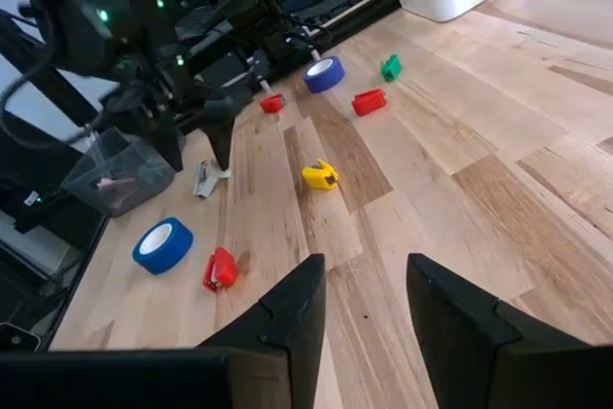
The estimated width of the blue tape roll located at (x=164, y=243) is 5.8 centimetres.
The blue tape roll located at (x=164, y=243) lies at roughly 38.6 centimetres from the camera.
